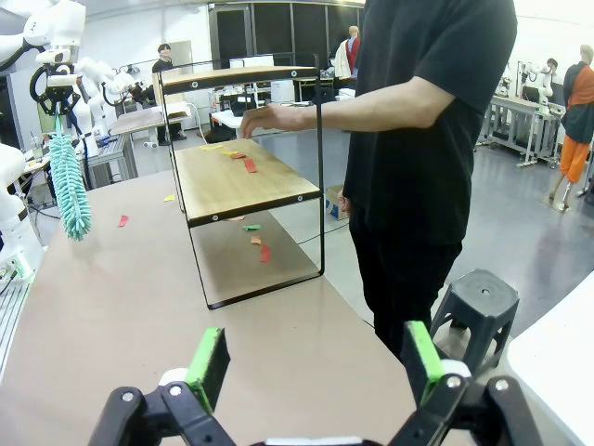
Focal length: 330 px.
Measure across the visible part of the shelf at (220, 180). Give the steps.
Physical size ≈ 20.0 cm
Endpoints: (181, 190), (288, 165)
Size in the image = √((288 - 181)² + (190 - 165)²) = 110 px
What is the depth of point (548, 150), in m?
3.457
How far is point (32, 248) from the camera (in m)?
0.821
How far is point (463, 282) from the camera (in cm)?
114.9
